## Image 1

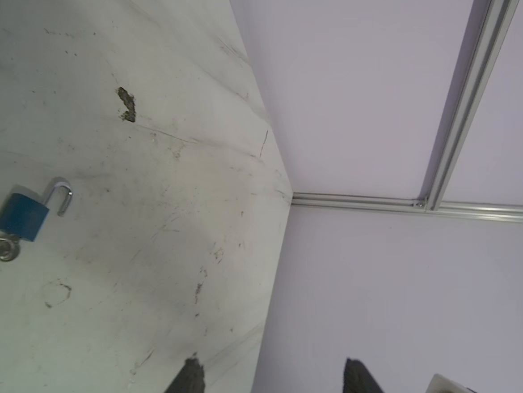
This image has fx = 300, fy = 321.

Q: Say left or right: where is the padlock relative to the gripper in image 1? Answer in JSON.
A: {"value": "left"}
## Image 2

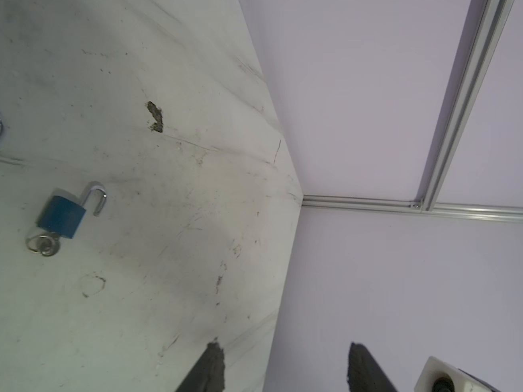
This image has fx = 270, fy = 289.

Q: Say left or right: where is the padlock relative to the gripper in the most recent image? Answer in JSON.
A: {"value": "left"}
